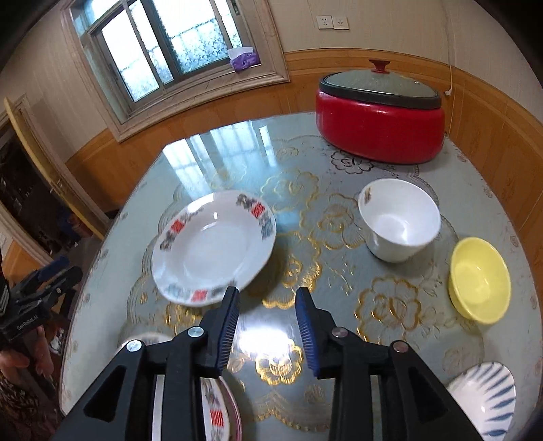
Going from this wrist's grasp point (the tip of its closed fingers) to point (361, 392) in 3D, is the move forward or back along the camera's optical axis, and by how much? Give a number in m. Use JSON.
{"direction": "back", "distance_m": 0.082}

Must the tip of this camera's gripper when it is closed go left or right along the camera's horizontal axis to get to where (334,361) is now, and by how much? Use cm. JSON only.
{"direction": "right", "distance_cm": 2.5}

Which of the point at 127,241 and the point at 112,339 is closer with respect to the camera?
the point at 112,339

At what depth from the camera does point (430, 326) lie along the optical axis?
175mm

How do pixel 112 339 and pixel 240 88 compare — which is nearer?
pixel 112 339

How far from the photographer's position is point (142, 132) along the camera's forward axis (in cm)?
122.2

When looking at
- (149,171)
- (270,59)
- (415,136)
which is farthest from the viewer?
(270,59)

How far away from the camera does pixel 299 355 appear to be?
0.669 feet

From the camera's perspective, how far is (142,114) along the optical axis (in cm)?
112.2

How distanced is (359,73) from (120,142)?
174.3 centimetres

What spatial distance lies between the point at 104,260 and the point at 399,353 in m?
0.559

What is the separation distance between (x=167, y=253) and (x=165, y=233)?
0.133 ft

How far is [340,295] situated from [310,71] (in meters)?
1.196

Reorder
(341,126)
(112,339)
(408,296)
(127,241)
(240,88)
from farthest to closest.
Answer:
(240,88)
(127,241)
(341,126)
(112,339)
(408,296)

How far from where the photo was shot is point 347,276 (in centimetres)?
24.7

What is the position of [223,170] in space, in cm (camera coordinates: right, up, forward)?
(-10.2, 15.4, 46.4)

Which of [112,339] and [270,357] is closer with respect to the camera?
[270,357]

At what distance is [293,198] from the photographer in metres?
0.353

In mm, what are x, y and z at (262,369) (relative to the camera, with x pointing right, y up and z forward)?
(-6, -152, 202)

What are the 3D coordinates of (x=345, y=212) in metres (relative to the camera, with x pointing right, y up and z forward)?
(0.122, 0.036, 0.307)

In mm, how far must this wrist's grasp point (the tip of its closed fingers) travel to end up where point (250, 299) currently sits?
141

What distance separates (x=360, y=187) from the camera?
333 mm

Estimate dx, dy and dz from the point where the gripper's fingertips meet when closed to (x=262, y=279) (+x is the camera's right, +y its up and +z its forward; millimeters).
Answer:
(-8, -21, 145)

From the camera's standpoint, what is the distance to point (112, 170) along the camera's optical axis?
1.503 metres

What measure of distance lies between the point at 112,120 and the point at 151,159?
1.664 ft

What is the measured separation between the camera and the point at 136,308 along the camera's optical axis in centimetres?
28.8

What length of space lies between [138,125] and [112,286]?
139.7 centimetres
